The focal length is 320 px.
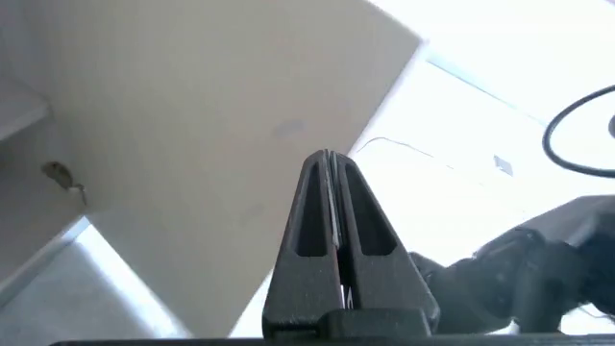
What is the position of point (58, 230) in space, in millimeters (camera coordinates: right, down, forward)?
(-458, 98, 567)

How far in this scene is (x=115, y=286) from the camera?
0.65 m

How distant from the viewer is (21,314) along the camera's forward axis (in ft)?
1.87

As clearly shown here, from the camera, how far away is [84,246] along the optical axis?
2.168ft

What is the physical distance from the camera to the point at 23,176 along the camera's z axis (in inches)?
23.06

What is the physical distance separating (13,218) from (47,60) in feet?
1.18

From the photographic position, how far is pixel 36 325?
57.3 centimetres

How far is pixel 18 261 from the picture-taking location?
521 mm

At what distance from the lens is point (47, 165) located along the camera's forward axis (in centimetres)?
54.1

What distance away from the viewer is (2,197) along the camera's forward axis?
0.56 metres

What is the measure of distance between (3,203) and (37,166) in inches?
3.47

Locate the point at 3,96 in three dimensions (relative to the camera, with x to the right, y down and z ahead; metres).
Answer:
(-0.390, -0.103, 0.397)

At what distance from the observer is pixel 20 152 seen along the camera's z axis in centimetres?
54.6

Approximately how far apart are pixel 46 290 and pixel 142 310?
7.08 inches

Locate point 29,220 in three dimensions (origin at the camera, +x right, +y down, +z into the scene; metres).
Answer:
(-0.500, 0.078, 0.554)

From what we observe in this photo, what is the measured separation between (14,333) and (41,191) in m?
0.26

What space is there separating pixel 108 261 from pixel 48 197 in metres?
0.18

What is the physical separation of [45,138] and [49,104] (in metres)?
0.10
